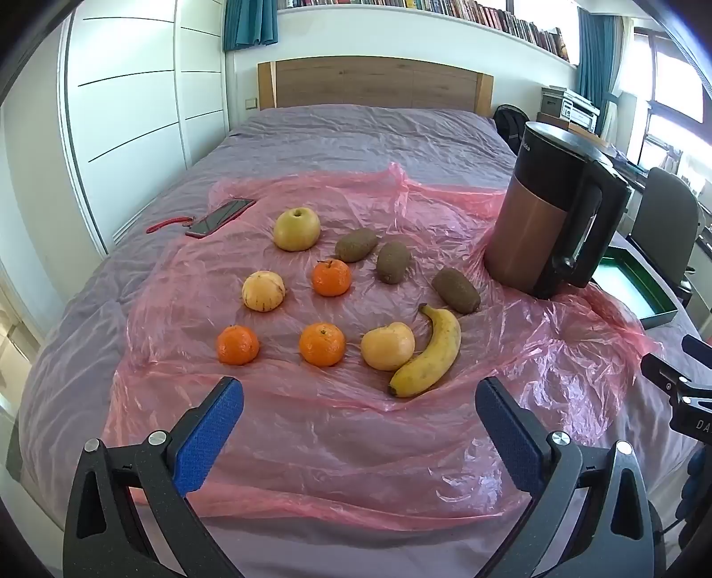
**What's the minimum gripper opening that fits around the yellow apple @ 297,229?
a) 75 millimetres
b) 20 millimetres
c) 39 millimetres
d) 11 millimetres**
a

**Given the banana @ 430,351 and the pink plastic sheet @ 338,427, return the one closer to the camera.
a) the banana
b) the pink plastic sheet**
b

**So how far is the yellow apple @ 297,229 from the phone @ 220,217?
a) 241 millimetres
b) 133 millimetres
c) 794 millimetres
d) 438 millimetres**
a

**Figure out whether the phone @ 220,217 or the kettle @ 545,214 is nearer the camera.
a) the kettle
b) the phone**
a

**Estimate depth: the yellow apple @ 297,229.
a) 383 millimetres
b) 782 millimetres
c) 547 millimetres
d) 1116 millimetres**
a

